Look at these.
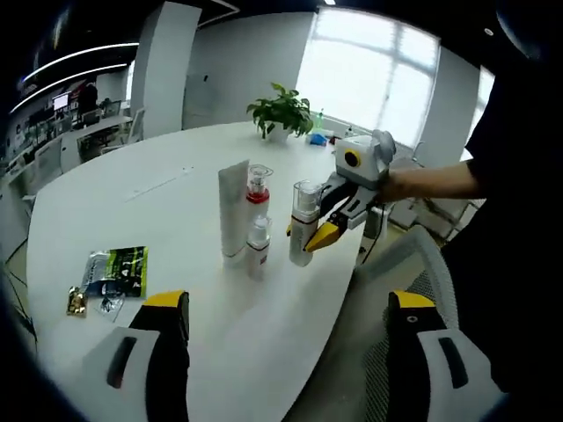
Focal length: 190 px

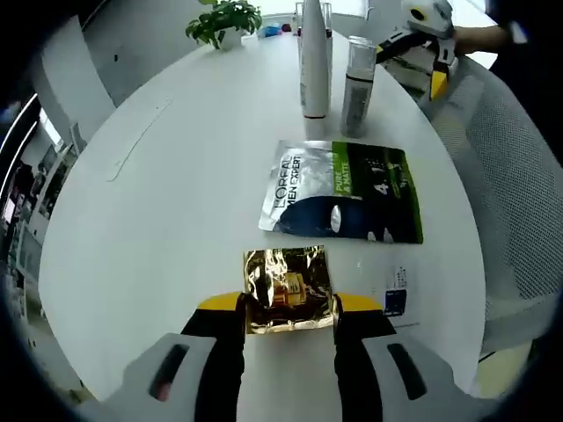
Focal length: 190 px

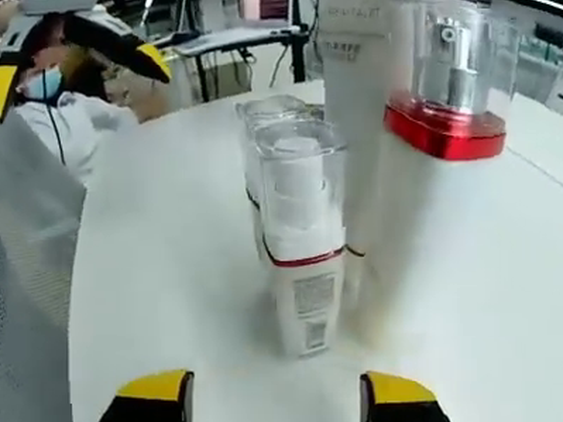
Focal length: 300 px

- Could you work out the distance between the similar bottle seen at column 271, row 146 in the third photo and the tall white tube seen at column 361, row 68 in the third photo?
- 2.4 in
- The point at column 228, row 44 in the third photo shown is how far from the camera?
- 22.1 in
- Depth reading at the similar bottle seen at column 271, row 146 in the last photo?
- 3.6 in
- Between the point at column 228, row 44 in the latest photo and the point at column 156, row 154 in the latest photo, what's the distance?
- 12.9 in
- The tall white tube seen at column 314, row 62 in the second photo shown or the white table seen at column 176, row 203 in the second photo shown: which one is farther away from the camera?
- the white table
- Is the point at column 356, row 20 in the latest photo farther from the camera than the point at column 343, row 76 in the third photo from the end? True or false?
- false
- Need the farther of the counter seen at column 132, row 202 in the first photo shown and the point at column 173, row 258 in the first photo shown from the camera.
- the counter seen at column 132, row 202 in the first photo shown
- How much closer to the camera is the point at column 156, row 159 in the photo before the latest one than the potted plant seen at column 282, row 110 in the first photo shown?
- 26.5 in
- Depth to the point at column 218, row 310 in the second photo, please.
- 3.2 in
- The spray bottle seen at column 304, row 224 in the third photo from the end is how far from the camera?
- 8.8 in
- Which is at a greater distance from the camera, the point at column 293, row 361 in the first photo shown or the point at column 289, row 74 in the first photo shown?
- the point at column 289, row 74 in the first photo shown
